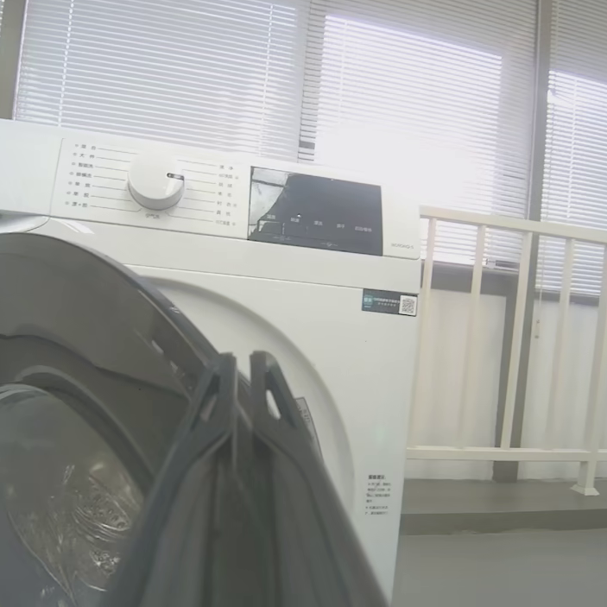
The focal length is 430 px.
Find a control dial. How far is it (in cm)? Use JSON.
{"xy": [156, 182], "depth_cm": 40.7}
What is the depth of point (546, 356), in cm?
147.5
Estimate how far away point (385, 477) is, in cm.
46.6
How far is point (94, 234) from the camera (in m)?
0.406
